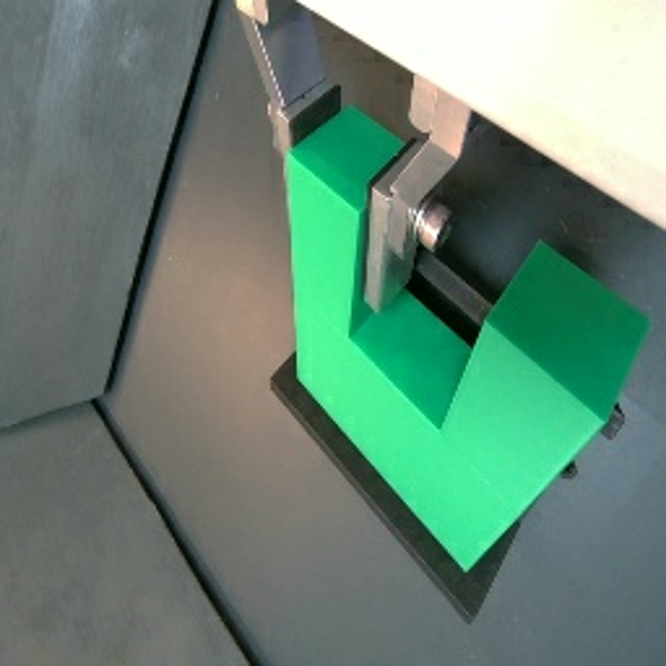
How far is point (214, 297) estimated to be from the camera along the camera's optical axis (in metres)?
0.27

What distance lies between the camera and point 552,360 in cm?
9.4

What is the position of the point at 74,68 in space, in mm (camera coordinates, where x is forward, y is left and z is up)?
(251, 157, 124)

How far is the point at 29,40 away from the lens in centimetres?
24.3

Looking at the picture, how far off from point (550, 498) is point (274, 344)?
157 millimetres

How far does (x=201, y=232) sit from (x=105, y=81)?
3.57 inches

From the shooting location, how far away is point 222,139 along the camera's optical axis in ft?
0.86

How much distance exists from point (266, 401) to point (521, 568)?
0.15 metres

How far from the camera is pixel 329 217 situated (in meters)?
0.12

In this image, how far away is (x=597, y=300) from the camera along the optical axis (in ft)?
0.34

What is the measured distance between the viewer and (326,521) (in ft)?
0.78

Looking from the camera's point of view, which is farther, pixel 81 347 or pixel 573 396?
pixel 81 347

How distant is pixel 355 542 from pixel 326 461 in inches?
1.47

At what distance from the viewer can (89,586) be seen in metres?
0.29

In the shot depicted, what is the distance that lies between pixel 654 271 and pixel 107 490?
0.36 metres

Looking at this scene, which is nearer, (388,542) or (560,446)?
(560,446)

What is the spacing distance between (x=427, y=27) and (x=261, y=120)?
0.622 ft

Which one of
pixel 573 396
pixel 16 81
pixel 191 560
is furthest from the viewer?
pixel 191 560

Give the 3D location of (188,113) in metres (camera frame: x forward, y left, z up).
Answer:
(0.275, 0.093, 0.112)

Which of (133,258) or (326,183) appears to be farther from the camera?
(133,258)

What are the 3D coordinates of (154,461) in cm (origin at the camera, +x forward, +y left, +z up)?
(31.6, 13.4, -7.6)

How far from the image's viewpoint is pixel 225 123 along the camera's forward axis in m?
0.26

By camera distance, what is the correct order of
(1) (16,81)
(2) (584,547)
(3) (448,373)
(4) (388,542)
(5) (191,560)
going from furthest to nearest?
(5) (191,560) > (1) (16,81) > (4) (388,542) > (2) (584,547) > (3) (448,373)
